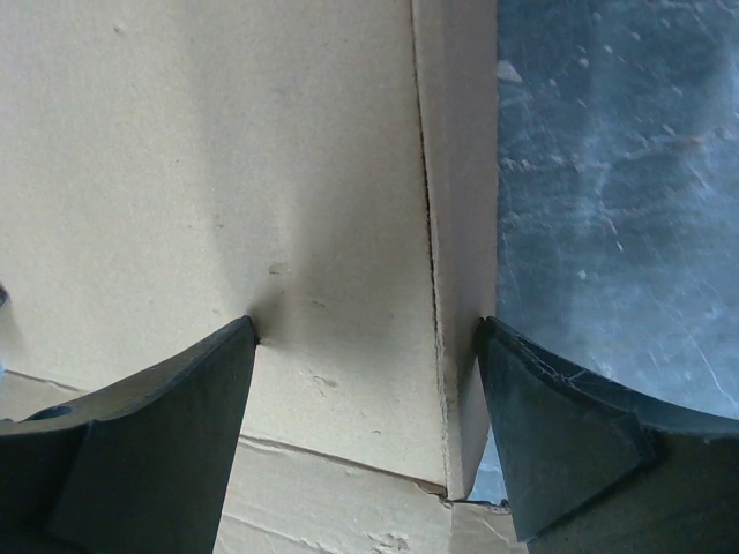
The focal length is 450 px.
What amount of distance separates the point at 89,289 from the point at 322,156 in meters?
0.125

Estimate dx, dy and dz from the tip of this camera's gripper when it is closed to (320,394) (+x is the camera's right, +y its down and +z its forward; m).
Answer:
(-0.015, 0.022, 0.003)

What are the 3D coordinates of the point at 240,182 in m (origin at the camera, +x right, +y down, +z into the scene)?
(-0.036, -0.027, 0.127)

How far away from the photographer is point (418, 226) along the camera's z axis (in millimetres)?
112

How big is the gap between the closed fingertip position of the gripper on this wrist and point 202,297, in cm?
5.7

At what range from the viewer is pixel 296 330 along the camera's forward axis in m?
0.144

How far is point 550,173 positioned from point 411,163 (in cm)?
6.6

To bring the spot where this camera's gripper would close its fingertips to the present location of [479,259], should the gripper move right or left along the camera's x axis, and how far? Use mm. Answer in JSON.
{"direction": "right", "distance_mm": 36}

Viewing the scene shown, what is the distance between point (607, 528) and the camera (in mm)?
72

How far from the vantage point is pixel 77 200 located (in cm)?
15.8

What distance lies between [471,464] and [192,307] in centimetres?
11.1

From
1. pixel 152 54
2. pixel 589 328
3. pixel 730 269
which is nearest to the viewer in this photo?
pixel 152 54

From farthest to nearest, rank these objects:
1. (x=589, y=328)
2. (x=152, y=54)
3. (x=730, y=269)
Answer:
1. (x=589, y=328)
2. (x=730, y=269)
3. (x=152, y=54)

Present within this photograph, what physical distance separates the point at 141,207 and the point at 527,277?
13.8 centimetres

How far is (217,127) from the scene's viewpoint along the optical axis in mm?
122

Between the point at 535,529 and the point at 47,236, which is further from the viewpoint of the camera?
the point at 47,236

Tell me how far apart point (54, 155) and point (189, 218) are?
0.192 feet

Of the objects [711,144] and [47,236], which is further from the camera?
[47,236]

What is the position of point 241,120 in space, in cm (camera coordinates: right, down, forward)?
(-3.3, -4.1, 11.8)

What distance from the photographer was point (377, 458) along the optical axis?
0.512 ft

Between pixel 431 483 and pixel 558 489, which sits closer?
pixel 558 489

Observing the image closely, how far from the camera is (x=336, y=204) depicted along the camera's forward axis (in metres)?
0.118

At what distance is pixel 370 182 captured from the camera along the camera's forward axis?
4.39 inches

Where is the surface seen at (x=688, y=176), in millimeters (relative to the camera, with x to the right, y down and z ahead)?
(95, -31, 133)

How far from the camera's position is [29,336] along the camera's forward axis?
0.713ft

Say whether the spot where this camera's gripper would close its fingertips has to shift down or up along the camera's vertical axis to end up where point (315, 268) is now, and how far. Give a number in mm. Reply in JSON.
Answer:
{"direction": "up", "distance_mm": 20}

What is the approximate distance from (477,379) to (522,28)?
0.357 ft
